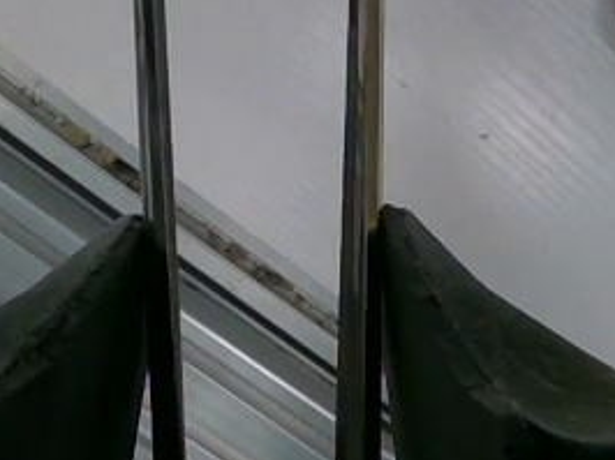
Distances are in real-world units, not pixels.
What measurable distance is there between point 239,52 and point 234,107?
19 mm

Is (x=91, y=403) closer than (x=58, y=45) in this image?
Yes

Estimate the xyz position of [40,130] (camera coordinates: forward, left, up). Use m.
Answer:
(0.302, 0.089, 0.033)

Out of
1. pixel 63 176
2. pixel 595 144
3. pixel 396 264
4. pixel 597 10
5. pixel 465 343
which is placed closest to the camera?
pixel 465 343

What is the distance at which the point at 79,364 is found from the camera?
0.093m

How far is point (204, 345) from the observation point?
0.339 metres

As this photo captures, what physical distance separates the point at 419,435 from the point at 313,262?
228 mm

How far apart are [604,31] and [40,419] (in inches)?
8.89

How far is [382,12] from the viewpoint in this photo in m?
0.260

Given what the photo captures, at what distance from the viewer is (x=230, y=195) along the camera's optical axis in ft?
1.004

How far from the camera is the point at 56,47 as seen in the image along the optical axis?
0.937 ft

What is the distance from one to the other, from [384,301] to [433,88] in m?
0.167

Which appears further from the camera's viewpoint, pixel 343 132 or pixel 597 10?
pixel 343 132

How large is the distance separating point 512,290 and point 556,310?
0.055ft

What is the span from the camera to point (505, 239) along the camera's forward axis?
30.2 centimetres

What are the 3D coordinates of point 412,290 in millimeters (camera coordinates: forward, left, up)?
(108, -12, -7)

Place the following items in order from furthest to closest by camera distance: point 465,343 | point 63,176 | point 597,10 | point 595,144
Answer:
point 63,176
point 595,144
point 597,10
point 465,343

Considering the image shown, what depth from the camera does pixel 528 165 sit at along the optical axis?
288 mm

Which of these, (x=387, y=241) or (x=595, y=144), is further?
(x=595, y=144)

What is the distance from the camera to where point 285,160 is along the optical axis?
29.7 centimetres

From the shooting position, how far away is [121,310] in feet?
0.372

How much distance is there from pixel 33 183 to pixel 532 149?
0.548 feet

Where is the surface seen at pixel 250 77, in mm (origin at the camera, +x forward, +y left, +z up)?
(283, 18, 48)
